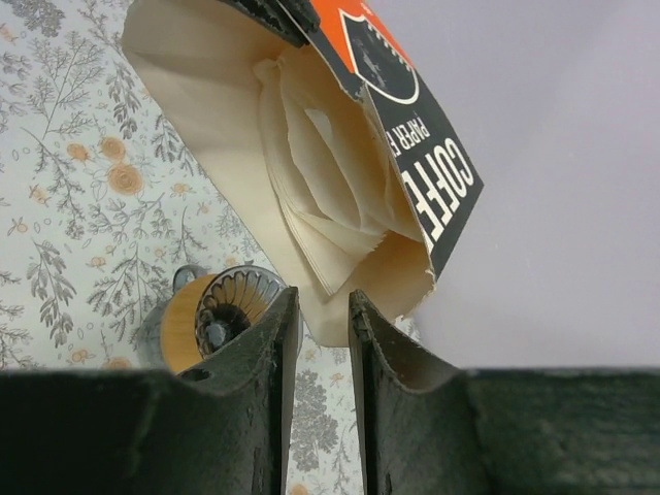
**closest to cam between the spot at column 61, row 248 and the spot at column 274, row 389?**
I'd say the spot at column 274, row 389.

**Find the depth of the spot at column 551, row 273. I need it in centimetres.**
Maybe 61.5 centimetres.

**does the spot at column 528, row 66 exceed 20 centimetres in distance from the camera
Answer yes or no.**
Yes

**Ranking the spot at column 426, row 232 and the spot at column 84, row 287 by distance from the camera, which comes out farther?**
The spot at column 84, row 287, by depth.

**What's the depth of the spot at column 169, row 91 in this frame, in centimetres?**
Somewhere near 15.5 centimetres.

